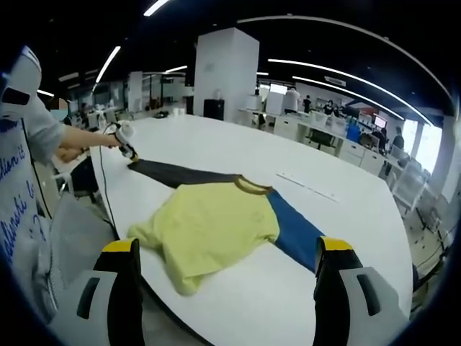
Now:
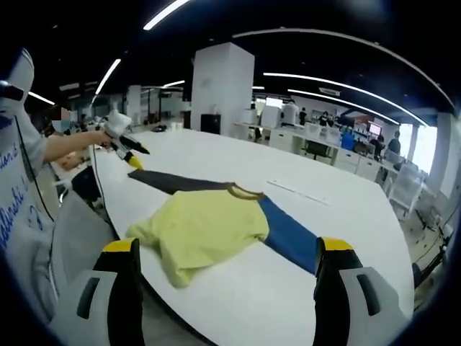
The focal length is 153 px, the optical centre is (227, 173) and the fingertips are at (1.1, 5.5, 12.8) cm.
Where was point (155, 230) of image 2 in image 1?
[157, 232]
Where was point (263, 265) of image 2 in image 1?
[273, 269]
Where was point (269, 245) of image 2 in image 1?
[279, 246]
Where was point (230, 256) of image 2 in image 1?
[239, 260]
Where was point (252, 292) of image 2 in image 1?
[261, 297]
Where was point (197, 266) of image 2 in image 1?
[204, 272]
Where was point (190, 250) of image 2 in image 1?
[195, 253]
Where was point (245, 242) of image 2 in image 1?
[254, 244]
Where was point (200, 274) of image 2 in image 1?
[207, 279]
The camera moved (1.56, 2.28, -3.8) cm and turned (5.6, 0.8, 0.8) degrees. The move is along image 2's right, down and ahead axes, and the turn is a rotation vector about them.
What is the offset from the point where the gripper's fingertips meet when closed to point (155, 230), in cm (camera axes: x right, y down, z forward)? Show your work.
Match in image 1: (157, 232)
Lens distortion: significant, but it mostly cancels in the depth
Corrected for the turn = (157, 232) rotated by (-5.6, -0.8, -0.8) degrees = (152, 251)
Disparity in y = 251 - 230 = 21 px
Pixels from centre = 251 - 173 = 78 px
Depth = (focal length × move down - pixels from centre × move ahead) / disparity = (153 × 2.28 - 78 × (-3.8)) / 21 = (348.84 - (-296.4)) / 21 = 645.24 / 21 = 30.7 cm
Right of the camera ≈ -16.7 cm
Down from the camera ≈ 13.0 cm
From the fingertips = (right, down, depth) - fingertips = (-16.7, 13.0, 30.7) - (1.1, 5.5, 12.8) = (-17.8, 7.5, 17.9) cm
Between the fingers? no
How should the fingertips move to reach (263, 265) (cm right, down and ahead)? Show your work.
Match in image 1: (273, 269)
Lens distortion: too large to triangulate
Estimated depth ≈ 28.2 cm
Right of the camera ≈ 7.8 cm
Down from the camera ≈ 19.9 cm
From the fingertips = (right, down, depth) - fingertips = (7.8, 19.9, 28.2) - (1.1, 5.5, 12.8) = (6.7, 14.4, 15.4) cm
Between the fingers? no
